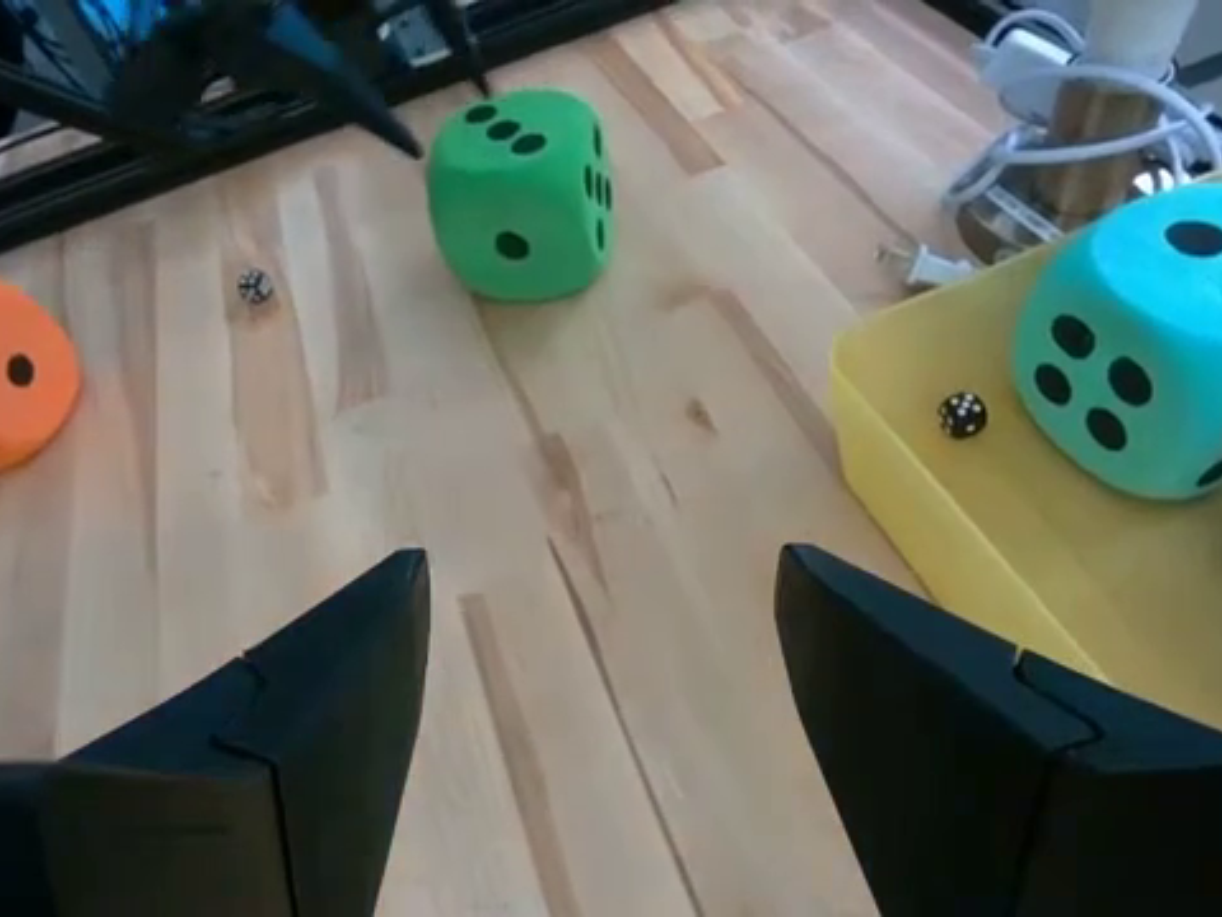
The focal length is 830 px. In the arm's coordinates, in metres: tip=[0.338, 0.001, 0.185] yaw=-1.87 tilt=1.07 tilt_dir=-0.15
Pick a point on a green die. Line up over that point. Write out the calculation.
Green die: at (523, 205)
Where the gripper would land: (739, 908)
Gap right in the image ≈ -0.052 m
Gap up in the image ≈ 0.278 m
Image right, in the arm's axes = (cos(yaw), sin(yaw)) = (cos(-1.87), sin(-1.87)) = (-0.295, -0.956)
Image up, in the arm's axes = (-sin(yaw), cos(yaw)) = (0.956, -0.295)
Move = gap right × image right + gap up × image up = -0.052 × (-0.295, -0.956) + 0.278 × (0.956, -0.295) = (0.281, -0.032) m
Target = tip + move = (0.338, 0.001) + (0.281, -0.032) = (0.619, -0.031) m
Length of the move = √(0.281² + (-0.032)²) = 0.283 m
Lined up already (within 0.02 m)? 0.283 ≥ 0.02, so no
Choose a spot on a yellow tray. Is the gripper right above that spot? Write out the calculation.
Yellow tray: at (1103, 576)
Where the gripper would land: (739, 908)
Gap right in the image ≈ 0.144 m
Gap up in the image ≈ 0.101 m
Image right, in the arm's axes = (cos(yaw), sin(yaw)) = (cos(-1.87), sin(-1.87)) = (-0.295, -0.956)
Image up, in the arm's axes = (-sin(yaw), cos(yaw)) = (0.956, -0.295)
Move = gap right × image right + gap up × image up = 0.144 × (-0.295, -0.956) + 0.101 × (0.956, -0.295) = (0.054, -0.167) m
Target = tip + move = (0.338, 0.001) + (0.054, -0.167) = (0.392, -0.166) m
Length of the move = √(0.054² + (-0.167)²) = 0.176 m
Lined up (within 0.02 m)? 0.176 ≥ 0.02, so no
